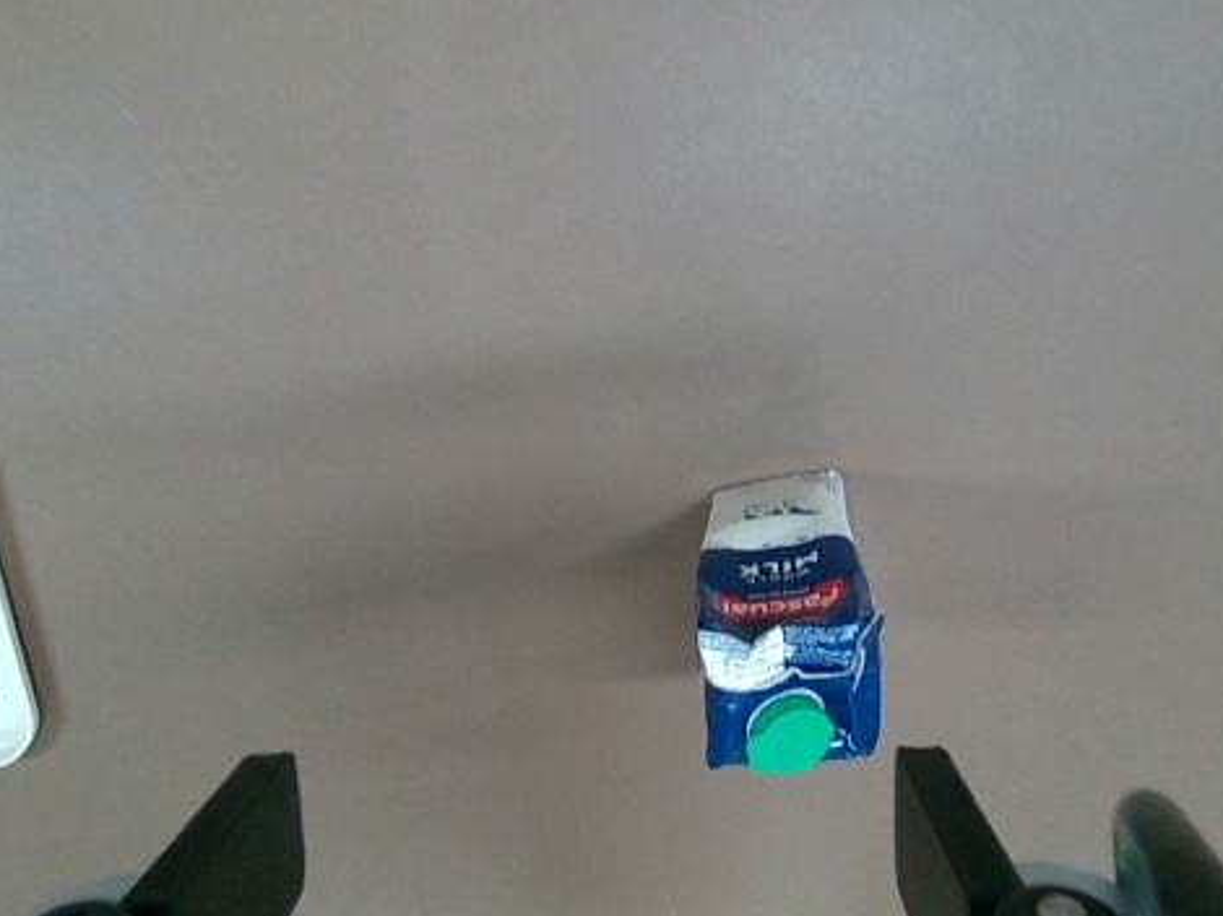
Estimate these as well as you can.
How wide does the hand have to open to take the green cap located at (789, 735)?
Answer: I'd estimate 1.3 inches.
